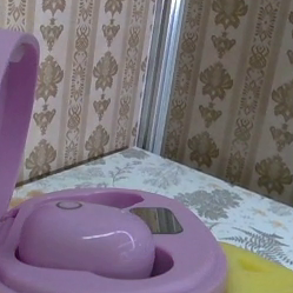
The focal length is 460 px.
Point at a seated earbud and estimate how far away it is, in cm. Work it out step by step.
Position in the image: (88, 246)
Endpoints: (22, 228), (154, 248)
Apparent size = √((154 − 22)² + (248 − 228)²) = 134 px
Physical size ≈ 2.1 cm
Distance = focal length × physical size / apparent size = 460 × 2.1 / 134 = 7.2 cm
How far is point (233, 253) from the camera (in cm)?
8.0
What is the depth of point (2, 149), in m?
0.096
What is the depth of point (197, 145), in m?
0.899
